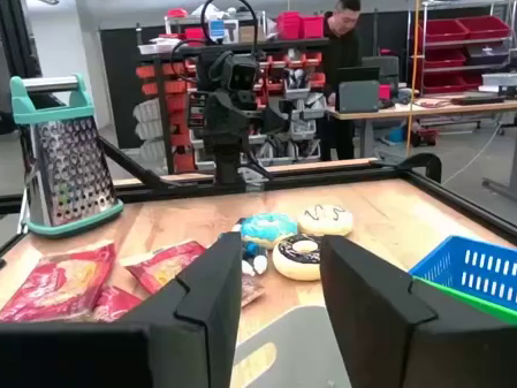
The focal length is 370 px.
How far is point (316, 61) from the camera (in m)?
2.324
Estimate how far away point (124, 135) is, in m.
4.842
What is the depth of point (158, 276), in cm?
44.4
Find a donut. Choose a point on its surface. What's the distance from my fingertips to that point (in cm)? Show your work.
Where the fingertips would meet: at (279, 246), depth ≈ 10.9 cm
Donut: at (325, 220), depth ≈ 56.0 cm
Forward = object depth - fingertip depth = 56.0 - 10.9 = 45.1 cm
Right of the fingertips ≈ 11.3 cm
Down from the fingertips ≈ 3.7 cm
Distance = √(forward² + right² + down²) = √(45.1² + 11.3² + 3.7²) = 46.6 cm
